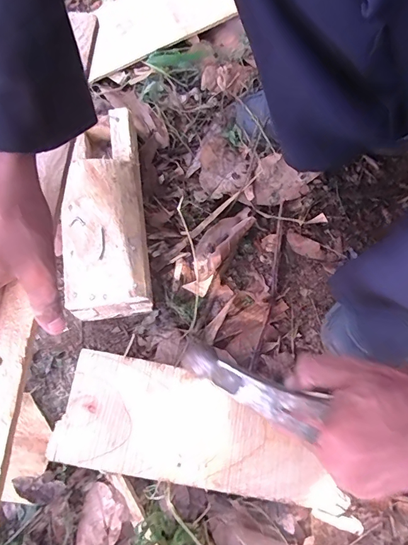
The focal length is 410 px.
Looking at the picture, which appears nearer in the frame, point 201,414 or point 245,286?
point 201,414

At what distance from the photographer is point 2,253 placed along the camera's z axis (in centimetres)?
24.6

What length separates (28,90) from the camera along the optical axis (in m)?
0.226

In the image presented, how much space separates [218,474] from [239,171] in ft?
1.256

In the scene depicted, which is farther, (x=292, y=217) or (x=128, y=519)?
(x=292, y=217)

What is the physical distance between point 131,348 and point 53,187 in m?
0.246

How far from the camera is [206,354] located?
0.931ft

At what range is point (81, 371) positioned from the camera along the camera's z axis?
47.2 cm

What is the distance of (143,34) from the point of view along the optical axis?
2.032 feet

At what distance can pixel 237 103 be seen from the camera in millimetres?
598

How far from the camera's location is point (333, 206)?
0.566 meters

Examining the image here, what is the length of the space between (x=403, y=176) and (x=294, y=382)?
16.45 inches

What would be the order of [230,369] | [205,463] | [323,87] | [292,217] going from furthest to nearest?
1. [292,217]
2. [205,463]
3. [323,87]
4. [230,369]

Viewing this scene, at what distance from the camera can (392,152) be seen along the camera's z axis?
0.588 meters

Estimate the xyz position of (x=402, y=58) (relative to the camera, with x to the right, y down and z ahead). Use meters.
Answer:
(0.165, -0.177, 0.344)

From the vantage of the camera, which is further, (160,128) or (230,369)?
(160,128)

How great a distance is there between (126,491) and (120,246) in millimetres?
266

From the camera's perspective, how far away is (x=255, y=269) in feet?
1.786

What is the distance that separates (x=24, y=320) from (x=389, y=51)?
0.356 meters

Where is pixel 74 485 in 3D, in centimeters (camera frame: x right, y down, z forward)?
(-14.1, 23.2, 45.1)

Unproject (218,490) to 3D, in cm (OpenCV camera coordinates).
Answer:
(1.5, 23.0, 43.8)

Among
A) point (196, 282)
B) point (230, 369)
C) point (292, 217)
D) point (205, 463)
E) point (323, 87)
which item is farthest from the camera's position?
point (292, 217)

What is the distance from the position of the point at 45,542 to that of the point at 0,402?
0.248 meters
